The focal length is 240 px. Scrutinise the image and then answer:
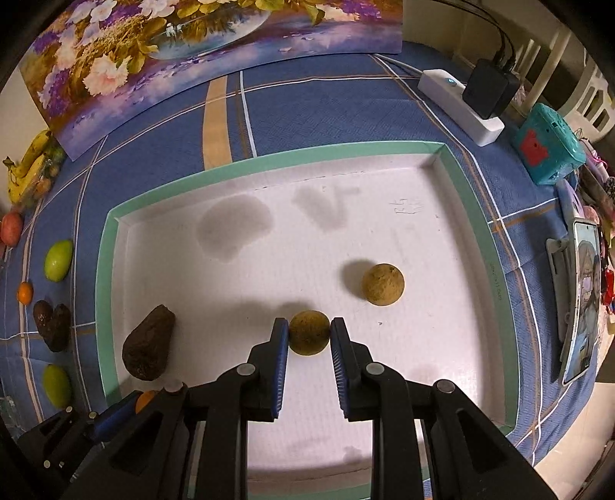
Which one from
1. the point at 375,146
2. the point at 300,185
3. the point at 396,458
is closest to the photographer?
the point at 396,458

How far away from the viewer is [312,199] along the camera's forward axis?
6.61 inches

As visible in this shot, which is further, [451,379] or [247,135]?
[247,135]

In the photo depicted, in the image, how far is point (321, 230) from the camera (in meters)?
0.16

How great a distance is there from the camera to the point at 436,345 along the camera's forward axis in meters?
0.14

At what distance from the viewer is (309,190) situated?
6.69 inches

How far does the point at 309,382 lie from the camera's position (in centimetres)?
13.4

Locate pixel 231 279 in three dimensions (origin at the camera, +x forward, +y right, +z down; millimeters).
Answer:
(155, -51, 10)

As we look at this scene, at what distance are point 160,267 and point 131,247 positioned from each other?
44 millimetres

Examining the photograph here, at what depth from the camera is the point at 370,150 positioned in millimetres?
155

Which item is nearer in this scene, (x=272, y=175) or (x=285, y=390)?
(x=285, y=390)

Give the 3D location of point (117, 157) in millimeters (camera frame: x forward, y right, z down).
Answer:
(203, -239, -135)

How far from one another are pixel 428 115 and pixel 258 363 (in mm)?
275

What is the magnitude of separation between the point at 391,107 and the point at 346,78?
7.2 centimetres

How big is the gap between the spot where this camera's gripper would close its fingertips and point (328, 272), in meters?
0.04

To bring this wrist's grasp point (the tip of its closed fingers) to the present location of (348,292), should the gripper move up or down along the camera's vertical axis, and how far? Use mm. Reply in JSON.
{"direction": "up", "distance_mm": 19}

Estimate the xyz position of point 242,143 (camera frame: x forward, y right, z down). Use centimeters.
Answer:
(18.3, -5.6, -10.6)

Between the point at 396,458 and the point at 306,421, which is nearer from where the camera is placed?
the point at 396,458

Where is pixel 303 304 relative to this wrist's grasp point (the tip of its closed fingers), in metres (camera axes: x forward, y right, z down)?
(0.019, -0.003, -0.011)

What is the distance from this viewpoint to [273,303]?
0.489 ft

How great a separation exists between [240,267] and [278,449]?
0.426 feet

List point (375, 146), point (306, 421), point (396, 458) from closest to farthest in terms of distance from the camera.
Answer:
point (396, 458) < point (306, 421) < point (375, 146)

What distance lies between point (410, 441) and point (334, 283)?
0.11 m

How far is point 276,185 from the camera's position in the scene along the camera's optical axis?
0.564ft

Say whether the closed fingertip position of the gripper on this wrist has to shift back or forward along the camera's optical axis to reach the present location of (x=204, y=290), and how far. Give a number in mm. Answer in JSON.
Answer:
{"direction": "forward", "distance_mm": 24}

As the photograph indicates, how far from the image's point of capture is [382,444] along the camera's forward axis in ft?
0.15

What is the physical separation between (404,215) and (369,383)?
0.13 meters
